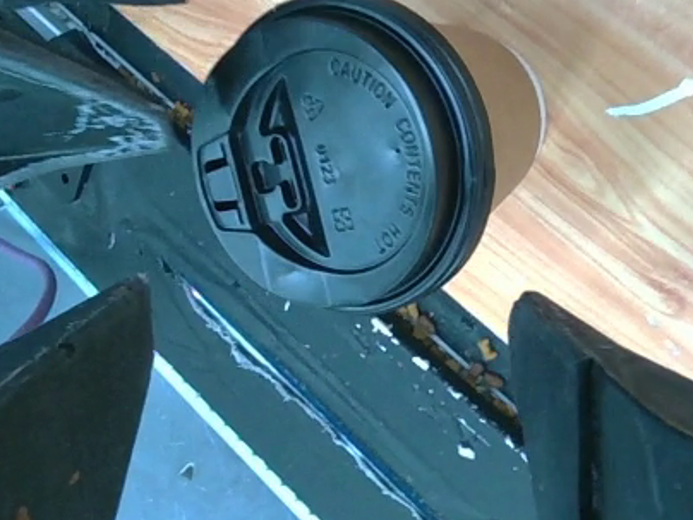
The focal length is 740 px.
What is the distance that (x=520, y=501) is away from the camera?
12.42 inches

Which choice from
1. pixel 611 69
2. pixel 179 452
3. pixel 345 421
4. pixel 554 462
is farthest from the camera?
pixel 179 452

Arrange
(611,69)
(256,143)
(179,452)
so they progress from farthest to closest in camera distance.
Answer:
1. (179,452)
2. (611,69)
3. (256,143)

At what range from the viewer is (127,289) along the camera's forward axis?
0.138 meters

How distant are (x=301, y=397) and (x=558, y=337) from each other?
0.870 ft

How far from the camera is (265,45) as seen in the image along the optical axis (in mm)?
189

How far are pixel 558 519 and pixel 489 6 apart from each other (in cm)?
19.5

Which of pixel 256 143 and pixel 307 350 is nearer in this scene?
pixel 256 143

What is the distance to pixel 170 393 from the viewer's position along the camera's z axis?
0.421m

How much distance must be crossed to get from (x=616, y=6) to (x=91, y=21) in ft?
0.919

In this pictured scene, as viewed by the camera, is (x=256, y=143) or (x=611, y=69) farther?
(x=611, y=69)

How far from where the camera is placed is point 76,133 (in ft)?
0.561

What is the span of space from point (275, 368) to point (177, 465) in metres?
0.115

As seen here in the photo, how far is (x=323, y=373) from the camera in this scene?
1.167 feet

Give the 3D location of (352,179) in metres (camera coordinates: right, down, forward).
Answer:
(0.002, -0.021, 0.189)

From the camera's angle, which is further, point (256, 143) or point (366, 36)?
point (256, 143)

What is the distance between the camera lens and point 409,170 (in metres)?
0.179

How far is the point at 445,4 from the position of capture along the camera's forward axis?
26.5 centimetres

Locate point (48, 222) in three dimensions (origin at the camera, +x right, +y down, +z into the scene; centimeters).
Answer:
(-17.6, -2.3, 43.6)

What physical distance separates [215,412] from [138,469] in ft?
0.307

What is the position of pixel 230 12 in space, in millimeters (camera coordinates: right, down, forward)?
(-51, -110, 321)

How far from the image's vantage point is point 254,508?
1.346 feet

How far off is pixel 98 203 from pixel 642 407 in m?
0.368
